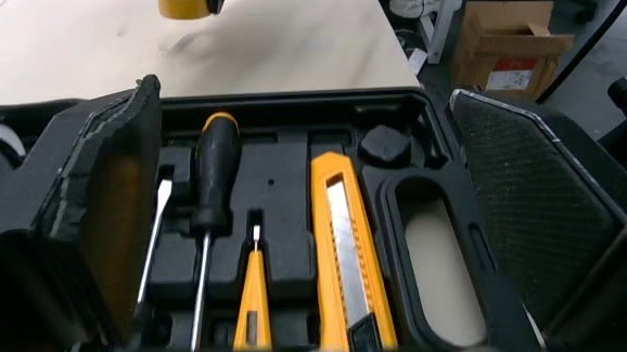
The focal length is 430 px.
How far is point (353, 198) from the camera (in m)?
0.22
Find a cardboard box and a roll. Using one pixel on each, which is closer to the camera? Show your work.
Cardboard box: pixel (512, 47), depth ≈ 118.4 cm
Roll: pixel (184, 0), depth ≈ 31.3 cm
Compare the depths: 31.3 < 118.4
Closer: roll
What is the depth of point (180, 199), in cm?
22.9
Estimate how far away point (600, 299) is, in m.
0.06
